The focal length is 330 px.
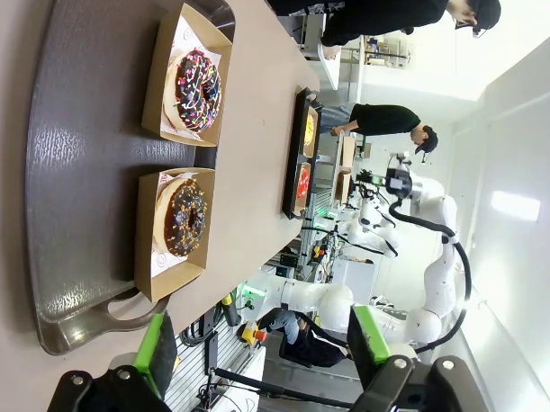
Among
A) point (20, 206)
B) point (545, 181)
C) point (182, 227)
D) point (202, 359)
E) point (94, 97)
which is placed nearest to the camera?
point (20, 206)

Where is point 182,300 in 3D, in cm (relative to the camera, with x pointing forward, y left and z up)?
(46.5, 14.0, -14.2)

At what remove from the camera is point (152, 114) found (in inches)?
11.82

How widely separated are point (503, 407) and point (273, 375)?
8.962 ft

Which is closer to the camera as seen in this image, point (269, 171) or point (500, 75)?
point (269, 171)

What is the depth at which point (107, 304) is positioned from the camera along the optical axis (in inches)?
11.89

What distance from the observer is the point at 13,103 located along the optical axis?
0.171 m

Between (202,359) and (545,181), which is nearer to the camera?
(202,359)

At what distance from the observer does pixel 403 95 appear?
13.878ft

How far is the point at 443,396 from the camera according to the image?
0.078 meters

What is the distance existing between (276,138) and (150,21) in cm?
50.3

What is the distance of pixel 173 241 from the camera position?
0.355 m

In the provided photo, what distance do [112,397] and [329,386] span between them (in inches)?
163.18

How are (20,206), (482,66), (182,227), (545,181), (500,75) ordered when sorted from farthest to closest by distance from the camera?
(482,66), (500,75), (545,181), (182,227), (20,206)

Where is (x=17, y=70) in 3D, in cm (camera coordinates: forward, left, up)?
(16.6, 18.4, 9.8)

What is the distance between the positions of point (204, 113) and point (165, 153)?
0.066m

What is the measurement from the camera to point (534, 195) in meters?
2.267

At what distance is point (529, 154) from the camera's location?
239.4cm

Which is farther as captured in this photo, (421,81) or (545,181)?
(421,81)

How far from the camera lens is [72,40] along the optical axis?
0.678ft

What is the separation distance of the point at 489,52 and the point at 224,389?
468.1cm

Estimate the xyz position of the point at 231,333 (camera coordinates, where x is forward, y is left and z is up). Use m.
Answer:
(1.107, 0.155, -0.458)

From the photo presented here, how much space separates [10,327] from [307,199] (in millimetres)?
992
